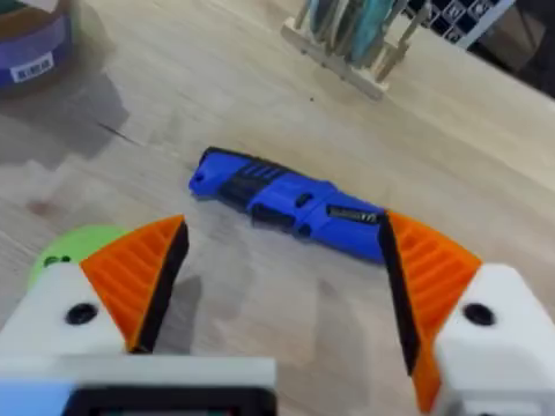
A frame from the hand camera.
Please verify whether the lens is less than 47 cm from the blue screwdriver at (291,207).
Yes.

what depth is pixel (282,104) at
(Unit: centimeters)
41.5 cm.

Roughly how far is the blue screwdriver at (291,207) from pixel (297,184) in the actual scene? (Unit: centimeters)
2.0 cm.

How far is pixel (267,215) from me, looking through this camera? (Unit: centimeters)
34.0 cm.

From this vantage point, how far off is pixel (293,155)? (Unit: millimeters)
398 mm.

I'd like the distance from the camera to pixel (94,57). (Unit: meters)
0.375 m.

